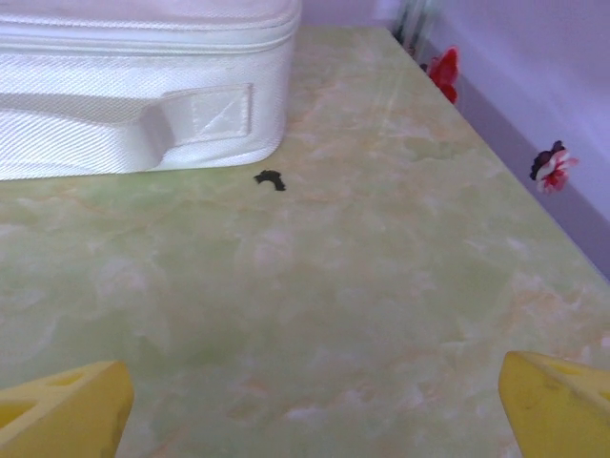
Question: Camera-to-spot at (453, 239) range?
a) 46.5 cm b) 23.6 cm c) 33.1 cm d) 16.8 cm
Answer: b

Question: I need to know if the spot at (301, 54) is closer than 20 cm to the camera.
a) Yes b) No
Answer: b

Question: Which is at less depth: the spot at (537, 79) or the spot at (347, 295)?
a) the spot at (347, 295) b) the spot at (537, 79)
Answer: a

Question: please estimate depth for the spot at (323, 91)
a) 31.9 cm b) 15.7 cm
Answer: a

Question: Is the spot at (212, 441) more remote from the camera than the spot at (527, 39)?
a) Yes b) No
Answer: b

